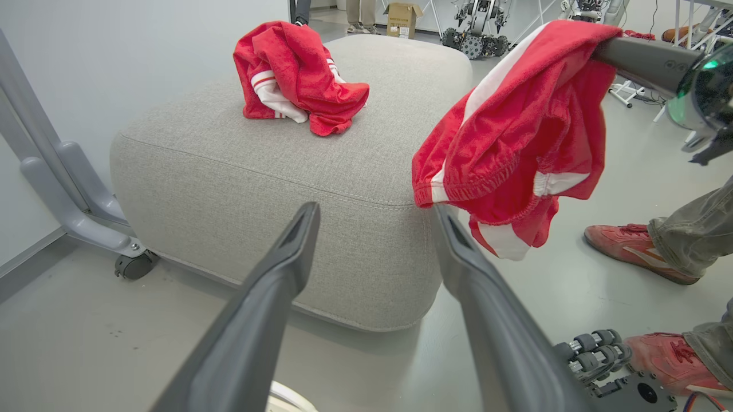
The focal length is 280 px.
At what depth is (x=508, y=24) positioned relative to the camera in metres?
2.99

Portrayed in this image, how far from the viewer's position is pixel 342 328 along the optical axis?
537 mm

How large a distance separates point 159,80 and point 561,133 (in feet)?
2.93

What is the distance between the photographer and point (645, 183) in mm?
1052

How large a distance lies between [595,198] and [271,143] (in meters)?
1.08

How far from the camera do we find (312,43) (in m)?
0.35

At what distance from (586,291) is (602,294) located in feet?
0.13

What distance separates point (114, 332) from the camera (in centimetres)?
48.5

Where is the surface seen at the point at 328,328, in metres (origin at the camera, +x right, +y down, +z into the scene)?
(-0.073, 0.254, 0.535)

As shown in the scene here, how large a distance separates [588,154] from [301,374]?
509 millimetres

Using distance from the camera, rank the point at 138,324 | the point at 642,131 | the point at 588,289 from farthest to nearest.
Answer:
the point at 642,131 → the point at 588,289 → the point at 138,324

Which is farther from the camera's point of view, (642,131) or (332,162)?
(642,131)

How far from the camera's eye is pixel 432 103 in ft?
1.78

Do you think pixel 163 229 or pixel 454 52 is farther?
pixel 454 52

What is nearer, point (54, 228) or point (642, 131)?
point (54, 228)

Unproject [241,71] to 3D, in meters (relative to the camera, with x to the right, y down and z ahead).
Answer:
(-0.177, -0.178, 0.392)

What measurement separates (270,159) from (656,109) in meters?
2.65

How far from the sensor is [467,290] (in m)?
0.08

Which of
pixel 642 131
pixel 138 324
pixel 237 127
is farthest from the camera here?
pixel 642 131

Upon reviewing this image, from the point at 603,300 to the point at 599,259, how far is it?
0.14m

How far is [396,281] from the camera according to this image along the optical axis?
0.36m

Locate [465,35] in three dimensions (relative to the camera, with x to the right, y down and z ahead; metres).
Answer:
(0.917, -1.496, 2.564)

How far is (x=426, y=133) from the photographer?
43.8cm
